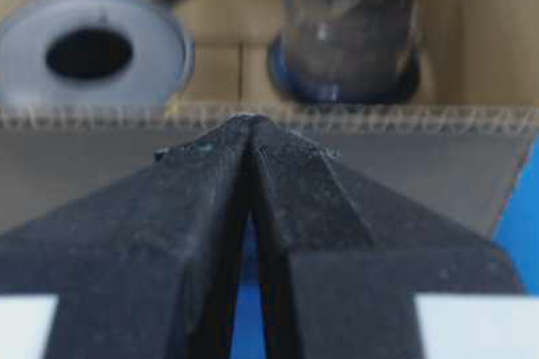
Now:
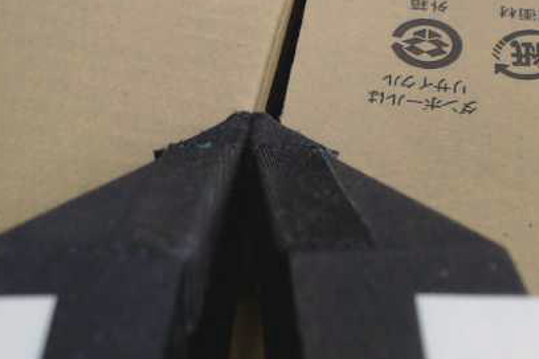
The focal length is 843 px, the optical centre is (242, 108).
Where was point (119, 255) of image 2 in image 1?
on the gripper
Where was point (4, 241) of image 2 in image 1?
on the gripper
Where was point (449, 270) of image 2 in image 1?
on the gripper
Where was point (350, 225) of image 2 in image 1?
on the gripper
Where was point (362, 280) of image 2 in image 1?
on the gripper
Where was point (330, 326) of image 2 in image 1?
on the gripper
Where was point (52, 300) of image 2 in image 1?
on the gripper
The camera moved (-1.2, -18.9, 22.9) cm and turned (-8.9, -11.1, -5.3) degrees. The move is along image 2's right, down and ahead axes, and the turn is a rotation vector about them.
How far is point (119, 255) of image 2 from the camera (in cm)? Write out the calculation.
In image 1: it moves with the camera, so can't triangulate
Depth ≈ 7.8 cm
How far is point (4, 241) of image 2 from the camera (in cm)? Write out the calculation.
In image 1: it moves with the camera, so can't triangulate
Depth ≈ 8.1 cm
